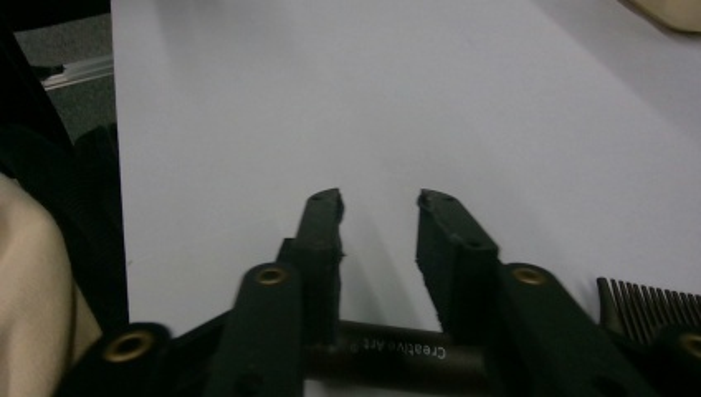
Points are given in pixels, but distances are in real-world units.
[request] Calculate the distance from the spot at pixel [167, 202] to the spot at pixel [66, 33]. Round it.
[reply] Somewhere around 148cm.
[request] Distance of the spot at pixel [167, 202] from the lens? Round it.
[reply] That's 16cm.
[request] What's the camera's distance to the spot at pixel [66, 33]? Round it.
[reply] 122cm.
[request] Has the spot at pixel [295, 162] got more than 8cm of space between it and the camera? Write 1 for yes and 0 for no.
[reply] 1
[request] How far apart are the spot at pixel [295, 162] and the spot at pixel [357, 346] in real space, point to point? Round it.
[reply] 9cm
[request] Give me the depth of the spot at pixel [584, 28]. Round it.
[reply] About 21cm.
